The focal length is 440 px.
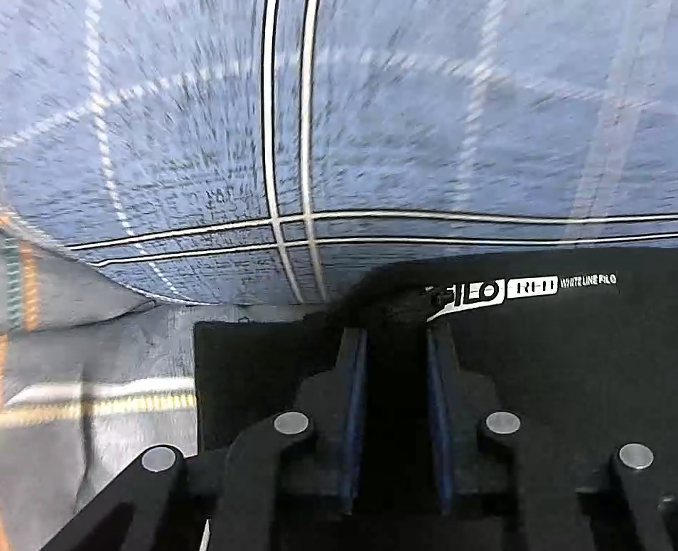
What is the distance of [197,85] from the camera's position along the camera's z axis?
16.1 cm

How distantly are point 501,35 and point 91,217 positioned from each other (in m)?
0.21

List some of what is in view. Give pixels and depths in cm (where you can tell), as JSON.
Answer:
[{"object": "black pants", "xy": [628, 386]}, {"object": "white printed label", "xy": [530, 288]}, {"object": "large blue plaid pillow", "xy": [418, 42], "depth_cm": 15.2}]

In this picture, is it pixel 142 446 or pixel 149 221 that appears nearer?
pixel 149 221

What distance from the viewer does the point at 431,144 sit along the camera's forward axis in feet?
0.60

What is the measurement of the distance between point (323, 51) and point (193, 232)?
4.22 inches

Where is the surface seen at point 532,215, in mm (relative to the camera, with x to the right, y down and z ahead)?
(101, -30, 211)

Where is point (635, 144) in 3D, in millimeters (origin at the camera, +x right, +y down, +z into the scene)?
(153, -65, 182)

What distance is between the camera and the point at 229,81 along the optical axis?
6.32 inches

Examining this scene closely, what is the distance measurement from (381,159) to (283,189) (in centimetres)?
4.6

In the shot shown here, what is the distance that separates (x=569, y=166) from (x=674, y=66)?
0.08m

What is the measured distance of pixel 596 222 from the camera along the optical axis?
21.6 cm

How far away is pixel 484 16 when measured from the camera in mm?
144

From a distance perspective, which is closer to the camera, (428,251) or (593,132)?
(593,132)

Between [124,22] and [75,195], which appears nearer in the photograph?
[124,22]

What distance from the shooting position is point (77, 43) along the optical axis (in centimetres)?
14.3

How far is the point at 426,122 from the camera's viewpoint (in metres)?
0.17

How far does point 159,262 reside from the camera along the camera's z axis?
22.3cm
